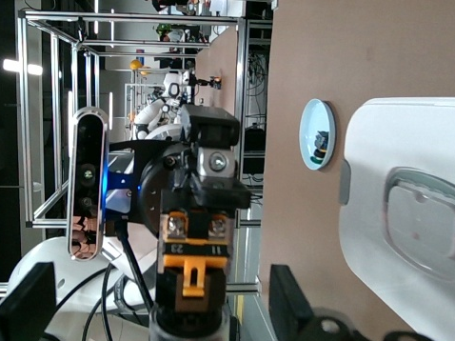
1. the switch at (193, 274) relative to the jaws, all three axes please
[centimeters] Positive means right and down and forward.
(1.3, 2.1, 3.9)
